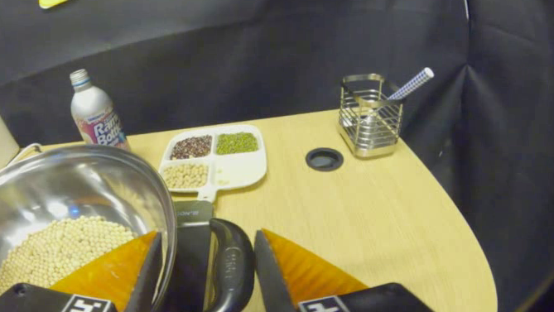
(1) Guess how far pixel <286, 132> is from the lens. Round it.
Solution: About 44 centimeters.
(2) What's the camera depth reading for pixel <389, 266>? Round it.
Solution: About 22 centimeters.
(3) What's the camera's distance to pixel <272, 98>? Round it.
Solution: About 59 centimeters.
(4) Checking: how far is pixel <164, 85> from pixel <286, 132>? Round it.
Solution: About 31 centimeters.
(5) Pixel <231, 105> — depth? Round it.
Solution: About 59 centimeters.
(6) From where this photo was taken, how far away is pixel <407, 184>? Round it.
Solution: About 31 centimeters.
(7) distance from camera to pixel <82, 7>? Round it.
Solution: About 38 centimeters.
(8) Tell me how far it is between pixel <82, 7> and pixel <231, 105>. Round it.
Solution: About 45 centimeters.
